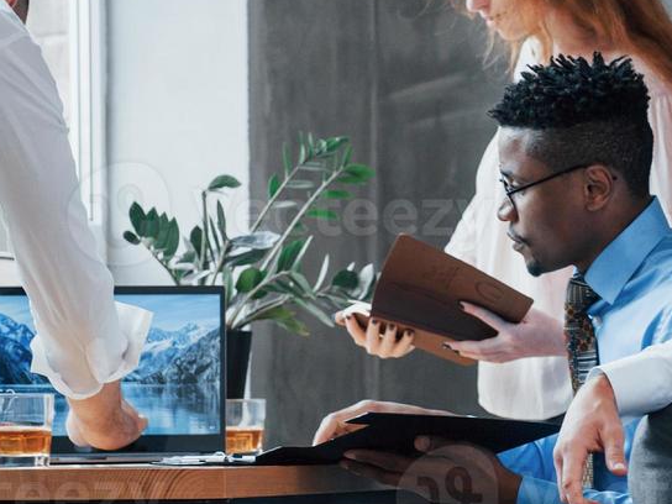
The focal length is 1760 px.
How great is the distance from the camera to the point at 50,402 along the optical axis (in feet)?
7.39

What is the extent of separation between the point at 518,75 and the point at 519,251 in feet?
1.64

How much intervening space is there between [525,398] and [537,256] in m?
0.56

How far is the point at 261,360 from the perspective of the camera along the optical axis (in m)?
3.52

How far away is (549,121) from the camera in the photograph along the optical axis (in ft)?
6.92

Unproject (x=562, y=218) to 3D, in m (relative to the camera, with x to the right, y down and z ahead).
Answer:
(0.27, -0.04, 2.08)

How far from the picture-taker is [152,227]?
9.53 ft

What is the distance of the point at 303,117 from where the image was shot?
3.74 m

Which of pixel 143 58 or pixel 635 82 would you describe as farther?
pixel 143 58

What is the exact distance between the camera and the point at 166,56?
366cm

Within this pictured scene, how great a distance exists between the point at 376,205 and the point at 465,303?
1.77 m

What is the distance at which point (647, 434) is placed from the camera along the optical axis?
175 centimetres

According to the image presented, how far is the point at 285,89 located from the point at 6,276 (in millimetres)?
708

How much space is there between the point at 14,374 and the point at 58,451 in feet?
0.45

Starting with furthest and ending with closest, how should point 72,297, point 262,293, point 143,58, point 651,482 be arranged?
point 143,58
point 262,293
point 72,297
point 651,482

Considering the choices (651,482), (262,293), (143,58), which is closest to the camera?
(651,482)

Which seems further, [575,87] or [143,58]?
[143,58]

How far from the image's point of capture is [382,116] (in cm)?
398

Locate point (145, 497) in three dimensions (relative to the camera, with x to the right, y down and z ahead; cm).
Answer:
(-20, 25, 185)

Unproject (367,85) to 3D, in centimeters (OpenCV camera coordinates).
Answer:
(7, -37, 395)

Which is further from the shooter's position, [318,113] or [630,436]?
[318,113]

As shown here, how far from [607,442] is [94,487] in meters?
0.52

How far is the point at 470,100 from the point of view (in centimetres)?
394
